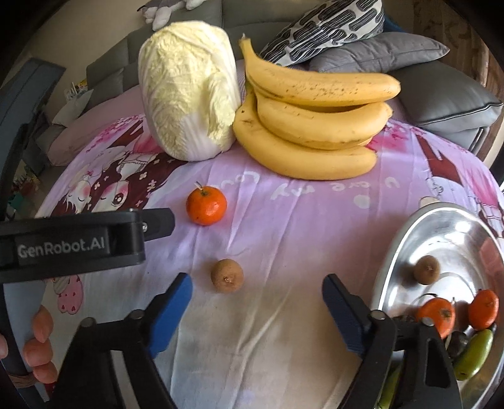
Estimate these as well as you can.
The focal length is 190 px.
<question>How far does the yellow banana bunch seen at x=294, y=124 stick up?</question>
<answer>7cm.</answer>
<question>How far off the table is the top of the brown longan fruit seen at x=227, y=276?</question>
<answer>2cm.</answer>
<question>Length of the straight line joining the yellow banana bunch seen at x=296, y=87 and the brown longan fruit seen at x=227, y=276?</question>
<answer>18cm.</answer>
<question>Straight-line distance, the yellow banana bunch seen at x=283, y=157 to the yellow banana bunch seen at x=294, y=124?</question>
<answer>4cm.</answer>
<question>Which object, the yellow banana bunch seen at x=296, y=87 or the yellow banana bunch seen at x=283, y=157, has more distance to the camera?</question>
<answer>The yellow banana bunch seen at x=283, y=157.</answer>
